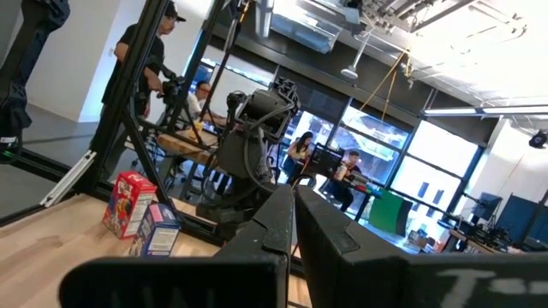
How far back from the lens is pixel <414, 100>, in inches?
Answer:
Close to 195.1 in.
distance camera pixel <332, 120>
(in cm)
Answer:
It's 491.9 cm away.
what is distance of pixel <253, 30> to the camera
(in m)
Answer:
Looks like 4.761 m.
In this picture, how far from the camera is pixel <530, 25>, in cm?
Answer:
Its depth is about 288.7 cm.
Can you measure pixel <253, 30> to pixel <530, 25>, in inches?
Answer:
Roughly 143.5 in in a straight line.
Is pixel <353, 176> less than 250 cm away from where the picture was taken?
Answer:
no
